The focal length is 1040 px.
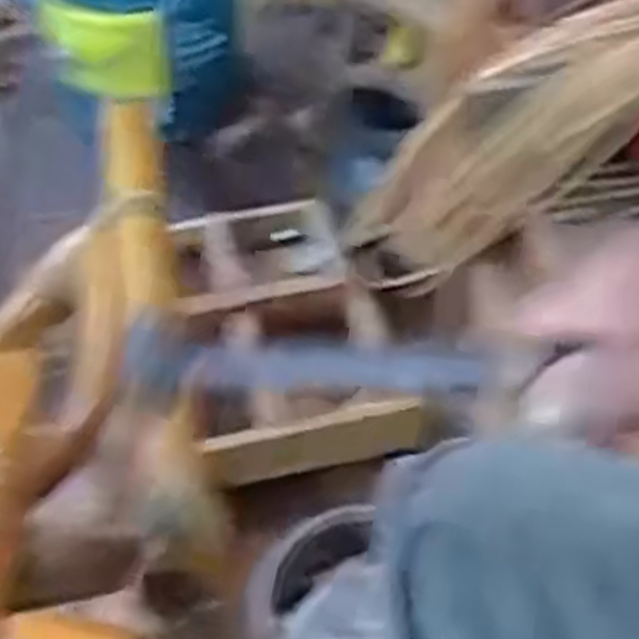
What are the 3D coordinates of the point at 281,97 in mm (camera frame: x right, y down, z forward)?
(-52, -306, 1415)

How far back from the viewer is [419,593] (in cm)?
47.0

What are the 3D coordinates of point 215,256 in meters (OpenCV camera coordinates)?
(-0.118, -0.071, 1.172)

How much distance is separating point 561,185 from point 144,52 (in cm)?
68.3

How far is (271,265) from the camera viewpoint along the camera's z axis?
1158 mm

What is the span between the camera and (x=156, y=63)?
1.283 metres

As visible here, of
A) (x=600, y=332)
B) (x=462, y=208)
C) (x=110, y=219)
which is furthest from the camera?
(x=462, y=208)

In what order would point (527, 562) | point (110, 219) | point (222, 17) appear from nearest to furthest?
point (527, 562), point (110, 219), point (222, 17)

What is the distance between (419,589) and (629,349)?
180mm

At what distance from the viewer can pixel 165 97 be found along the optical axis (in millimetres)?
1322

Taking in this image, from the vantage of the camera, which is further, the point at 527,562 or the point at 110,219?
the point at 110,219

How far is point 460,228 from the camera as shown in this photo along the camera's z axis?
2.695ft

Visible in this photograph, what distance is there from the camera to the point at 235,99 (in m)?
1.387

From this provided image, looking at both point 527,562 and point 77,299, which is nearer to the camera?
point 527,562

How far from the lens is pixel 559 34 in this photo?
0.755 metres

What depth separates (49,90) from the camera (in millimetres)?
1424

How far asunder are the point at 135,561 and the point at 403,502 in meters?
0.174

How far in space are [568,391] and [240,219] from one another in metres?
0.875

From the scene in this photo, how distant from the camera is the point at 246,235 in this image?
1.181 m

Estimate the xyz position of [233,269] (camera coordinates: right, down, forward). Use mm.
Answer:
(-97, -57, 1163)

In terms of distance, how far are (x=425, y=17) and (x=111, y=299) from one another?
1574mm

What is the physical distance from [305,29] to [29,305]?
55.56 inches

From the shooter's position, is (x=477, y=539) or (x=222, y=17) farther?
(x=222, y=17)
